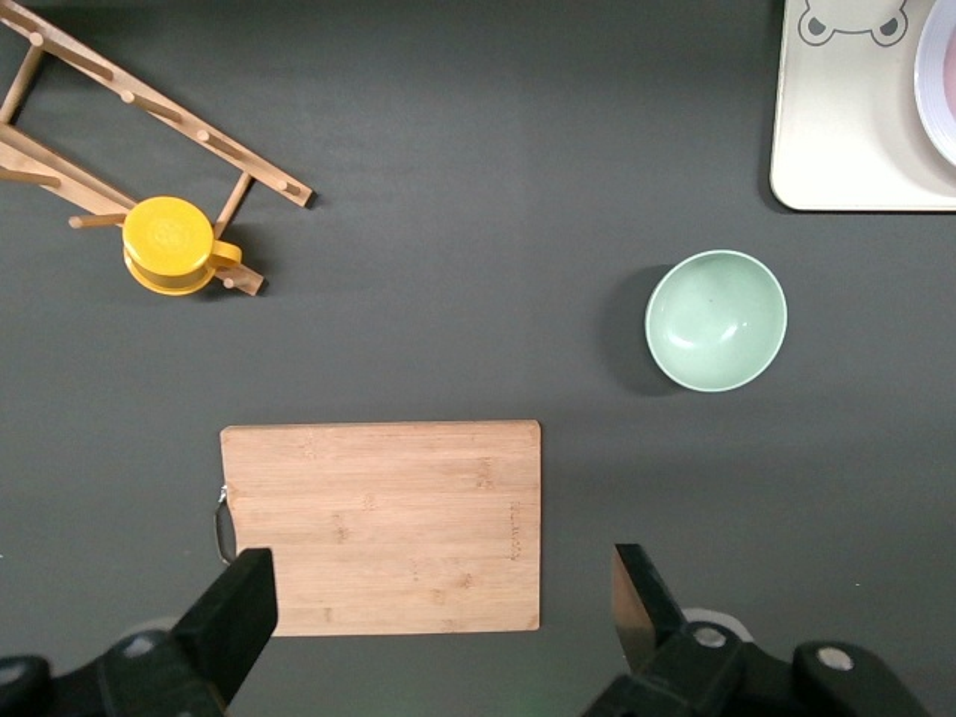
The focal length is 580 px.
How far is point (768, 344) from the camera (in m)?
0.556
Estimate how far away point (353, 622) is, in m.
0.633
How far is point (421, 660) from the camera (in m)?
0.658
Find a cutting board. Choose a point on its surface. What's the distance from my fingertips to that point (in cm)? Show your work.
Where the fingertips would meet: at (446, 583), depth ≈ 16.4 cm
Cutting board: at (399, 529), depth ≈ 61.5 cm
Ahead = object depth - fingertip depth = 61.5 - 16.4 = 45.1 cm
Right of the fingertips ≈ -7.8 cm
Down from the fingertips ≈ 11.3 cm
Total distance = √(ahead² + right² + down²) = √(45.1² + (-7.8)² + 11.3²) = 47.1 cm
